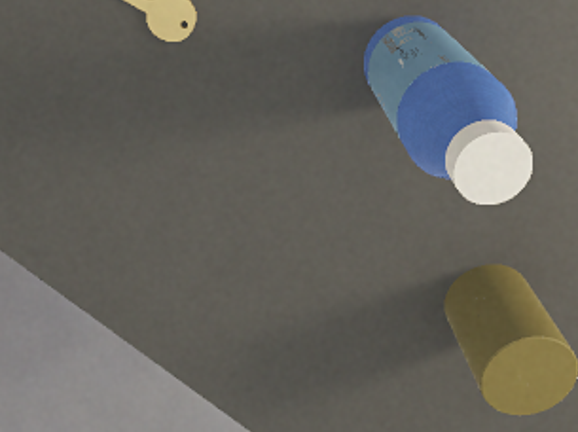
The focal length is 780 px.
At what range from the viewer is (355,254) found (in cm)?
48.7

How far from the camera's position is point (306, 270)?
0.489 m

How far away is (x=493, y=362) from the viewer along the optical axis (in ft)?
1.421

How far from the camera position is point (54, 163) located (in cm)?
44.3

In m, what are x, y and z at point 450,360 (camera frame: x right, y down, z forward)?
(0.107, 0.097, 0.530)

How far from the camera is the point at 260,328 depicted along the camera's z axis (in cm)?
50.6

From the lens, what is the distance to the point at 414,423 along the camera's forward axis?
0.552 metres

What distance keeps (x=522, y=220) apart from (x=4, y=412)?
53.4 cm

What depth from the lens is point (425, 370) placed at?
1.745 ft

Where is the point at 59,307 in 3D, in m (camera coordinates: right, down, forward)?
(-0.280, 0.112, 0.947)

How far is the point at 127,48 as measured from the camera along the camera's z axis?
417 millimetres

